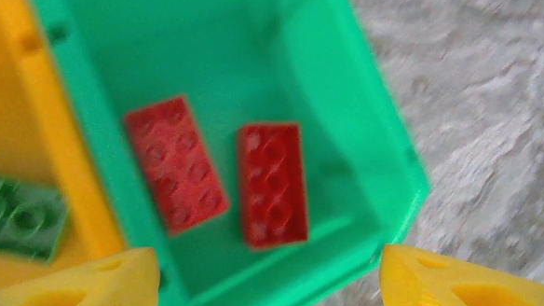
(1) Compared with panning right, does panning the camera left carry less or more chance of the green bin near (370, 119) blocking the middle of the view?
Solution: less
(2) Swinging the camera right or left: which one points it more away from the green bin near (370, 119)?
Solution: left
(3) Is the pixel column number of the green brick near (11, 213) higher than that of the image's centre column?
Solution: no
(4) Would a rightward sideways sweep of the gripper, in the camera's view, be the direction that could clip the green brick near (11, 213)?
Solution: no
